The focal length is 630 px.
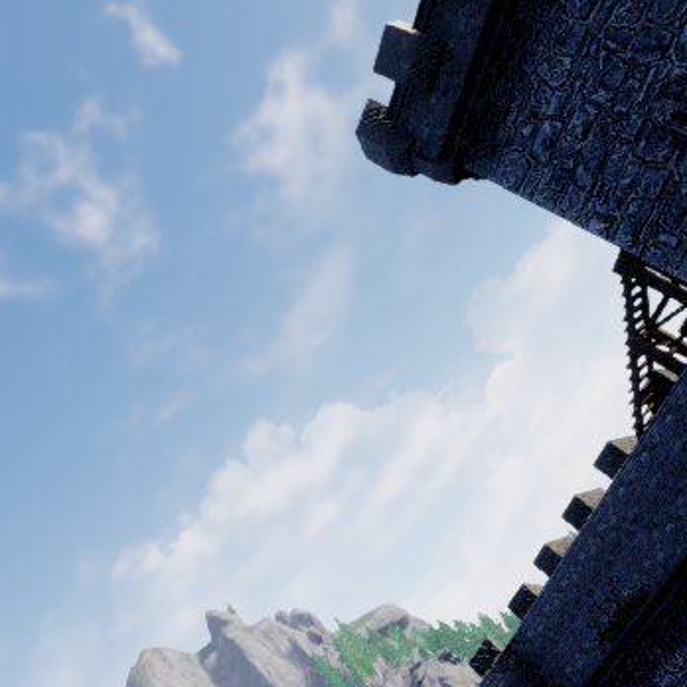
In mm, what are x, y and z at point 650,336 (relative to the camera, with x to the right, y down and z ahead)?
(9802, -432, 20806)

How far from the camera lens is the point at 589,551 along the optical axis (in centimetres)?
2211

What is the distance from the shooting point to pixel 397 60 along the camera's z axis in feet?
53.1

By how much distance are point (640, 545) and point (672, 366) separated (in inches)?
222

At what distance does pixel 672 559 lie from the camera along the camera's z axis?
798 inches

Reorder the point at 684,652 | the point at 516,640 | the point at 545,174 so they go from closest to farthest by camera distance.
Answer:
the point at 545,174 → the point at 684,652 → the point at 516,640

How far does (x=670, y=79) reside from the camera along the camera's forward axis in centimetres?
1312

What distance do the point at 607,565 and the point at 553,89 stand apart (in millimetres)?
15156

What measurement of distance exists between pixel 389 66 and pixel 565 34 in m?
4.61

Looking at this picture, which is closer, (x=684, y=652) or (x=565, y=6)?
(x=565, y=6)

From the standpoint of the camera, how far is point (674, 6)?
41.3 ft

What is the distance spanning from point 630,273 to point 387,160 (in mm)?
8042

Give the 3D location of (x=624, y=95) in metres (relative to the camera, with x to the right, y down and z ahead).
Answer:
(6.38, -5.70, 13.81)

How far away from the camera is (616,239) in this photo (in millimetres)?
15107

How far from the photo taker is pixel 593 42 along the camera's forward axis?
45.4 feet

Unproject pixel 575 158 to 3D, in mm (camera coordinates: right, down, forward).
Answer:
(5632, -4587, 15014)

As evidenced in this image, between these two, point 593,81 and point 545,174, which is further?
point 545,174

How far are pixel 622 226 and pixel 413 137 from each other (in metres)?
6.00

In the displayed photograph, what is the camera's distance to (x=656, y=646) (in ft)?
72.2

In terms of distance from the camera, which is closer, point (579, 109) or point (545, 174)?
point (579, 109)

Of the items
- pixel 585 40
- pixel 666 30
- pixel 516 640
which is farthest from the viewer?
pixel 516 640

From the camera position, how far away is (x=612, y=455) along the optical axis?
82.5ft

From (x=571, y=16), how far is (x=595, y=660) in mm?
20425
